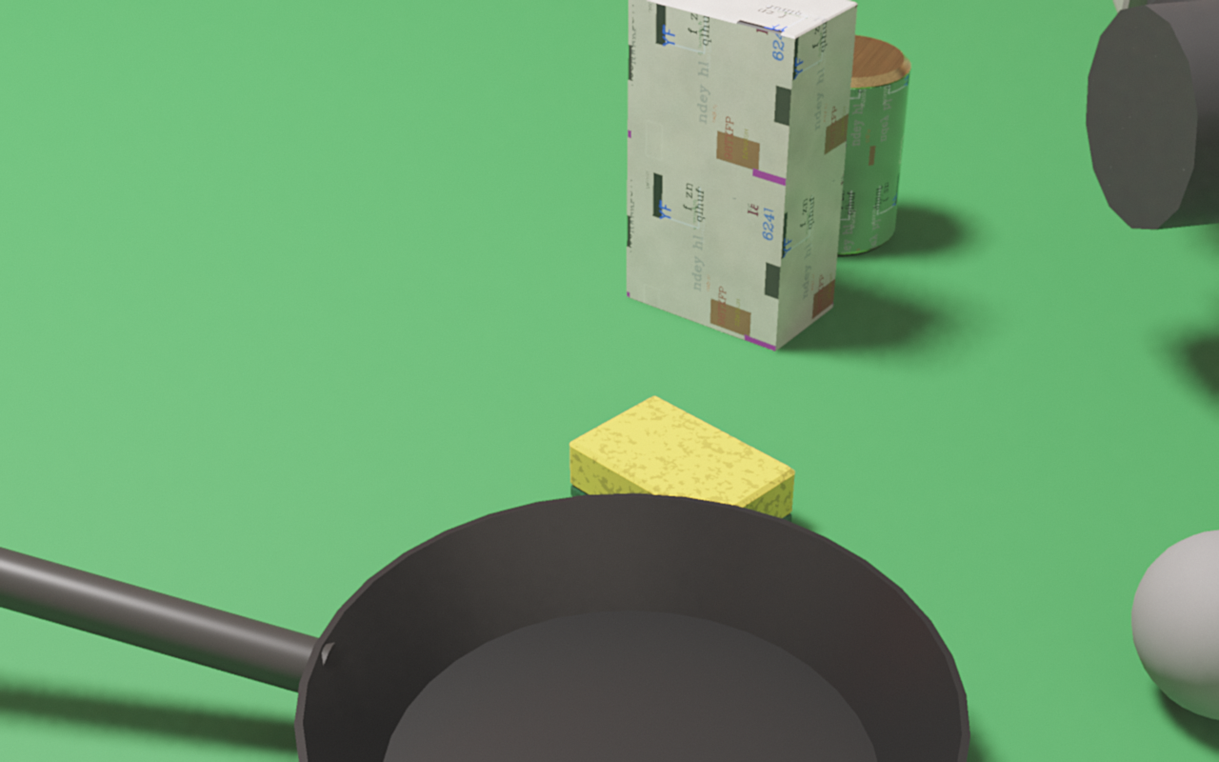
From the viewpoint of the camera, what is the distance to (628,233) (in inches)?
36.65

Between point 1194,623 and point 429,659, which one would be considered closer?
point 1194,623

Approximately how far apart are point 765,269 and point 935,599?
0.221 m

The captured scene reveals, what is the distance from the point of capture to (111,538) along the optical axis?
30.20 inches

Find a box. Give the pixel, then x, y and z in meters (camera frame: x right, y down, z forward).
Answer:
(737, 160), at (0.064, -0.111, 0.863)

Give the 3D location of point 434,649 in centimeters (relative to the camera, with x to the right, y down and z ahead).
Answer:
(-7.0, 10.7, 68.6)

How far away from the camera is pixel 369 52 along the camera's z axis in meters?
1.260

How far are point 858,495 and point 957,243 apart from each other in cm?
26.6

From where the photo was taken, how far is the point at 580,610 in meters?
0.717

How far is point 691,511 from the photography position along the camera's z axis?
715 millimetres

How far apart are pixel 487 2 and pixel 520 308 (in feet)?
1.590

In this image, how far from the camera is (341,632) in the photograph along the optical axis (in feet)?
2.132

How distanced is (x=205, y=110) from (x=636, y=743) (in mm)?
672

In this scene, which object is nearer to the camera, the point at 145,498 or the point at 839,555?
the point at 839,555

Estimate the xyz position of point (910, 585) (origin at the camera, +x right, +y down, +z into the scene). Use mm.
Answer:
(130, 88, 740)

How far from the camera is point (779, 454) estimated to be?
0.823 meters

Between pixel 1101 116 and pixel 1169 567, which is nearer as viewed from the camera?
pixel 1169 567

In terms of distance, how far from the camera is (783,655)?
69.6cm
